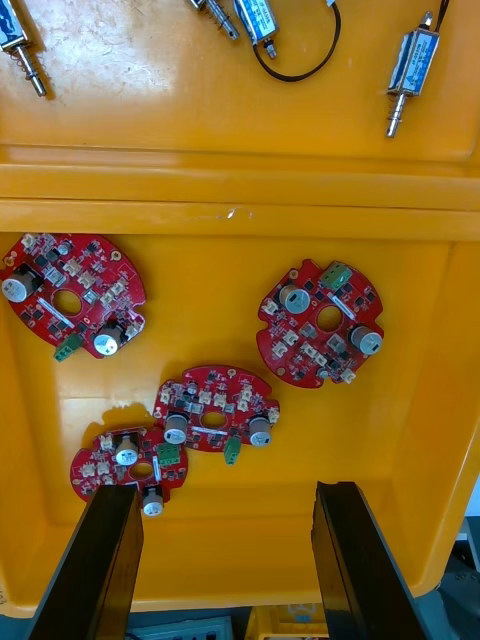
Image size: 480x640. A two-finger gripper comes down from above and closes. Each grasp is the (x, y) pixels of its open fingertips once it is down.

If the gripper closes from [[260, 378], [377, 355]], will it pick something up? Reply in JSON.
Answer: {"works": false, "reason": "blocked"}

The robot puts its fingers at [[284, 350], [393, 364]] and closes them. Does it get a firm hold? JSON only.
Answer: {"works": false, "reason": "finger_hits_object"}

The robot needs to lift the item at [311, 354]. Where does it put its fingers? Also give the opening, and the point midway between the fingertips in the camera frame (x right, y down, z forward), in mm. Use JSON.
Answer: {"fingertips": [[242, 337], [354, 263]], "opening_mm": 90, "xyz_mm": [45, -6, 266]}

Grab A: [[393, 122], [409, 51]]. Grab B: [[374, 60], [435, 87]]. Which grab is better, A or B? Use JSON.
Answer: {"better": "B", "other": "too_narrow"}

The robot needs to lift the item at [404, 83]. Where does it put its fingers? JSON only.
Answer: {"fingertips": [[371, 82], [430, 94]]}

